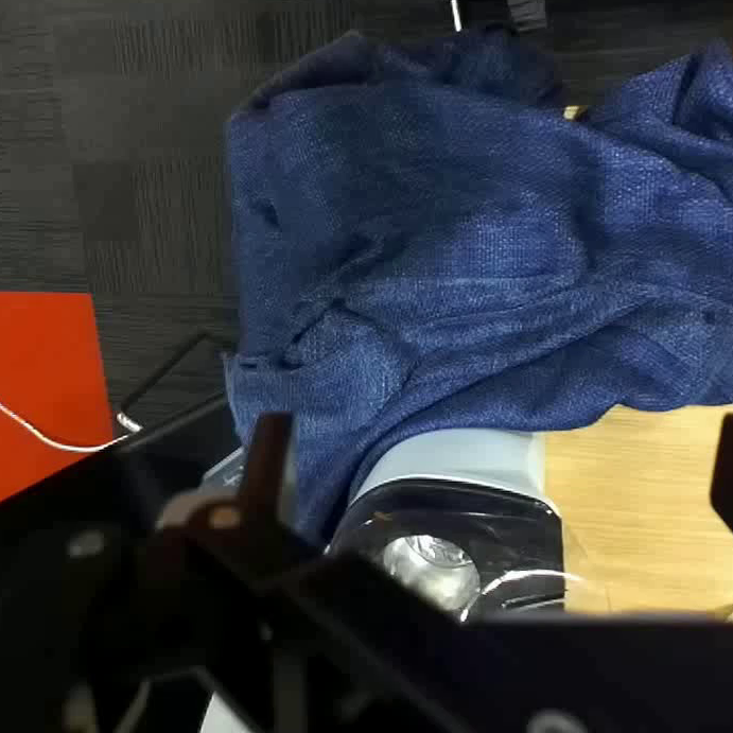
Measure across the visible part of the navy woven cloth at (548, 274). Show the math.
Real size ≈ 32.0 cm
Edge pixels: (475, 32), (592, 421)
Size in the image = sqrt((592 - 475)^2 + (421 - 32)^2) = 406 px
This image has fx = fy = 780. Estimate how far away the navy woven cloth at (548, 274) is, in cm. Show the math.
Distance = focal length * real size / size in the image = 780 * 32.0 / 406 = 61.5 cm
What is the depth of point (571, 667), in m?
0.088
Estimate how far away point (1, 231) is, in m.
1.492
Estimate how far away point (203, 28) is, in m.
1.269
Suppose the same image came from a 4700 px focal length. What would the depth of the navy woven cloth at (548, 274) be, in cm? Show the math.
Distance = focal length * real size / size in the image = 4700 * 32.0 / 406 = 370.4 cm
